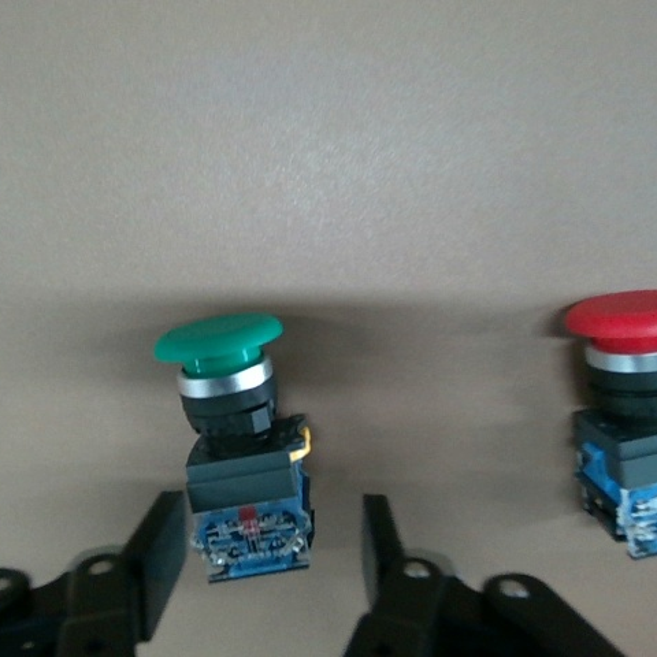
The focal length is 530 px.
From the fingertips, the distance to the red-capped button at [641, 320] comes to 0.12 metres.
The end effector reaches the green-capped button at [221, 345] with its fingertips after moving 0.02 metres left, 0.06 metres up and 0.00 metres back.
